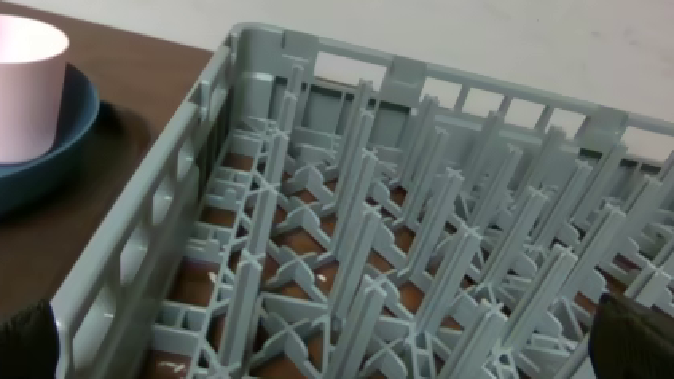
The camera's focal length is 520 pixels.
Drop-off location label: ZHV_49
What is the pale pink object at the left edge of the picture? It looks like a pale pink cup.
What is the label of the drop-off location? The drop-off location label is ZHV_49.
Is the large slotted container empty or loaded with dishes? Empty
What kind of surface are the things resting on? They are resting on a dark brown surface.
What distance separates the rack at (429, 249) from pixel (279, 265)? In mm, please. Return JSON. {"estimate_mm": 99}
